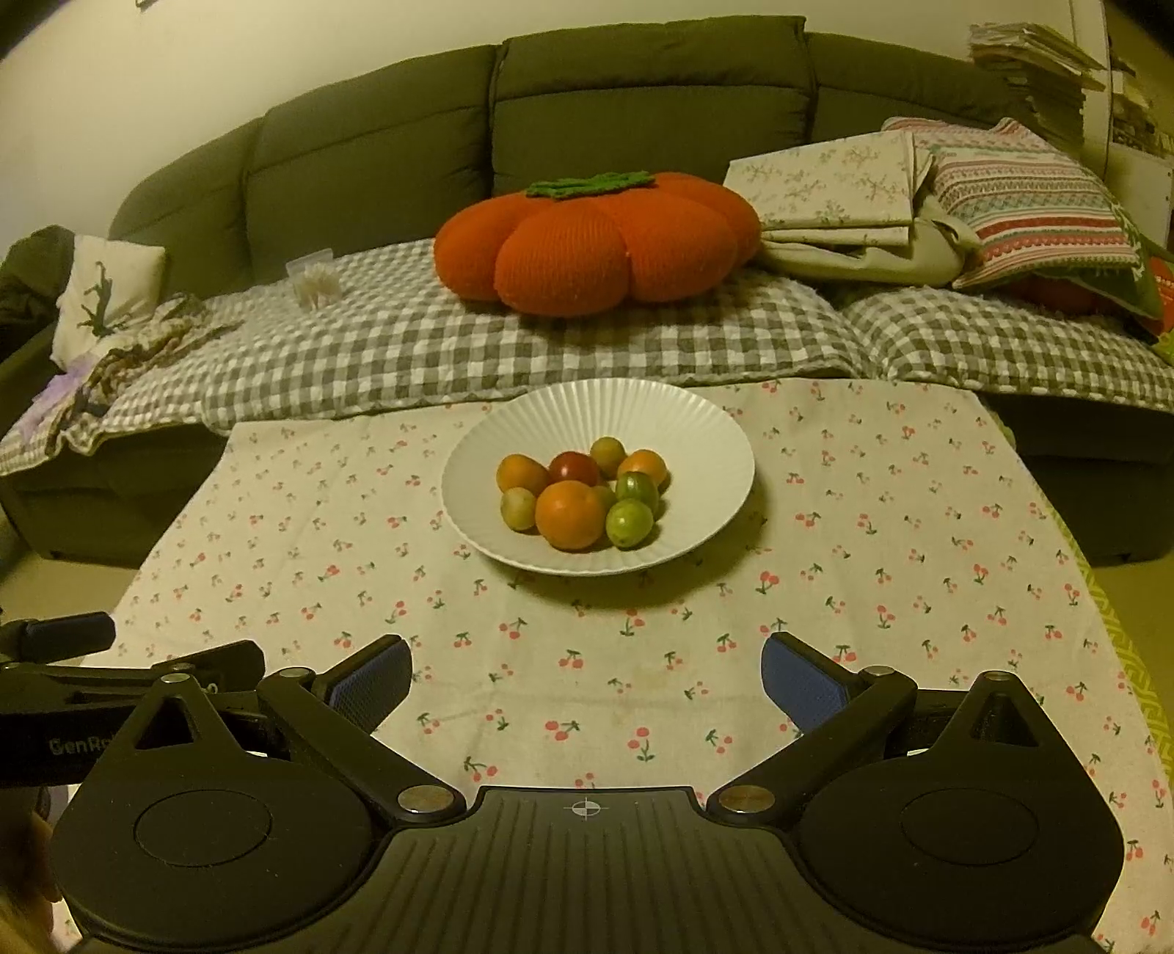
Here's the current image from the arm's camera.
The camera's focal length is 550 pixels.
**Question:** Could a hand that only just wraps around the orange pumpkin-shaped cushion at column 595, row 235 manage to wrap around the fruits?
**Answer:** yes

**Question:** Would making a life-size cutout of the orange pumpkin-shaped cushion at column 595, row 235 as large as the fruits really is require scaling it down?
**Answer:** yes

